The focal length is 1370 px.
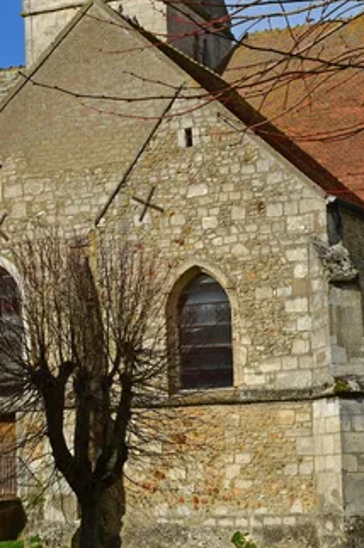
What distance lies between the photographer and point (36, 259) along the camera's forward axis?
21861mm

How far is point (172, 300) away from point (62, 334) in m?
2.95

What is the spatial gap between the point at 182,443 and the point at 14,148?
605cm

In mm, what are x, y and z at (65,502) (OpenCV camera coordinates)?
(-1780, 3496, 20836)

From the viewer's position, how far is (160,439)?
20006mm

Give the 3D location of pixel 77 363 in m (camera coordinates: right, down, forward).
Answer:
(-1.28, 1.10, 16.75)

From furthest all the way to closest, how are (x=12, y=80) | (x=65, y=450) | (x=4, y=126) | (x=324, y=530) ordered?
(x=12, y=80) > (x=4, y=126) > (x=324, y=530) > (x=65, y=450)

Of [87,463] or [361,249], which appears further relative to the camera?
[361,249]

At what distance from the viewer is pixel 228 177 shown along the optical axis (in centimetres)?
2148

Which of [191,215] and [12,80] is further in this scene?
[12,80]

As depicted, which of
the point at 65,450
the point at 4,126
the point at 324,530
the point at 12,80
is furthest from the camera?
the point at 12,80

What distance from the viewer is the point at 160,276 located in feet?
70.8

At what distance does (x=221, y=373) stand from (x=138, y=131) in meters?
4.31

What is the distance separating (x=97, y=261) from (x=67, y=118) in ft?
9.43

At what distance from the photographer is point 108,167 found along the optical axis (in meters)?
22.6

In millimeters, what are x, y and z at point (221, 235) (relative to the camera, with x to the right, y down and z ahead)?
(625, -599, 21434)

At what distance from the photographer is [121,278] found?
797 inches

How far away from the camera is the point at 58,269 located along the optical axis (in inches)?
814

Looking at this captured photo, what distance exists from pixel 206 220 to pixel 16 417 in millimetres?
4753

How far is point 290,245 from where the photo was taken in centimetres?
2094

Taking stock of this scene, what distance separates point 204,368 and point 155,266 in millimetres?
1796

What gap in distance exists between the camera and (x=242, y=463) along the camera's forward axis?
20734 mm

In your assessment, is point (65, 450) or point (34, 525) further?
point (34, 525)
